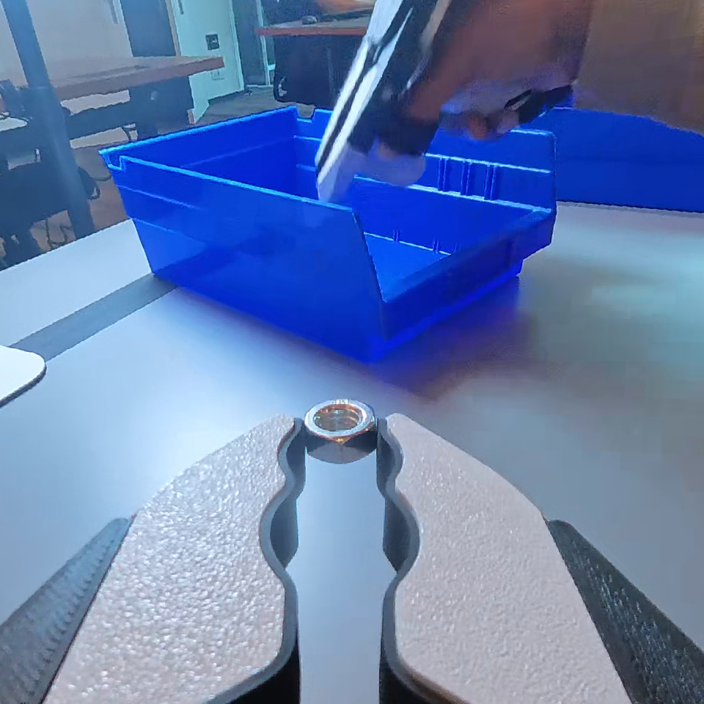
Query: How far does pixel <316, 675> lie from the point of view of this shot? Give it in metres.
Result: 0.199 m
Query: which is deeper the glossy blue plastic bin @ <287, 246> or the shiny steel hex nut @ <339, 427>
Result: The glossy blue plastic bin
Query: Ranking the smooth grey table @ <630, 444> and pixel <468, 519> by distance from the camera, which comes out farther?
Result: The smooth grey table @ <630, 444>
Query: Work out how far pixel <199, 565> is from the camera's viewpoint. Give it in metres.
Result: 0.080 m
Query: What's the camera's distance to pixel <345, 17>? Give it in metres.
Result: 3.685 m
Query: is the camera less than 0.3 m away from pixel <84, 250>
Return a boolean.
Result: False
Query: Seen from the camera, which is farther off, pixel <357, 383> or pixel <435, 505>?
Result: Pixel <357, 383>
